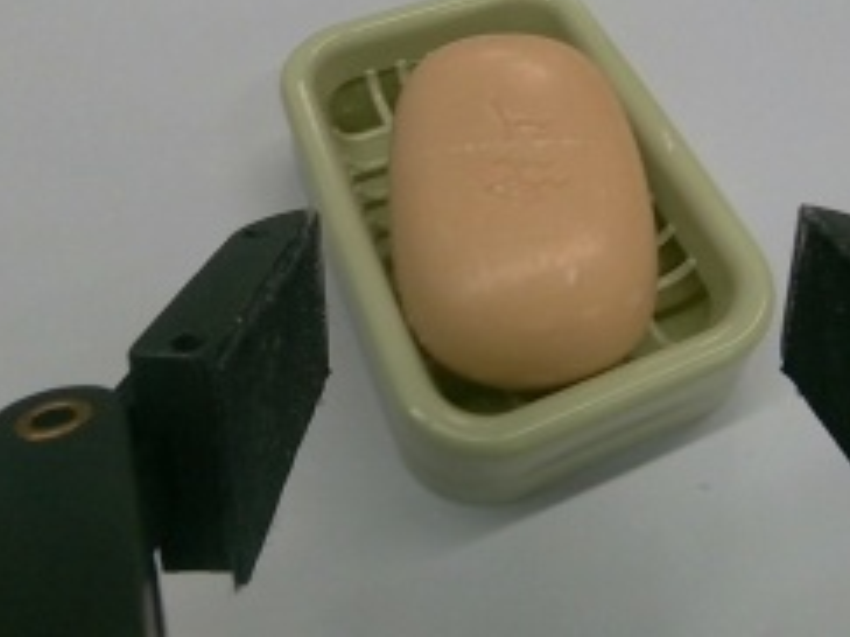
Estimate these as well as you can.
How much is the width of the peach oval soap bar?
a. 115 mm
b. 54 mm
b
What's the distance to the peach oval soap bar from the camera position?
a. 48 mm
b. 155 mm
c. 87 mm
b
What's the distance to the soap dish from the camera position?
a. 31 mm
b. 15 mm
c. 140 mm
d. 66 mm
c
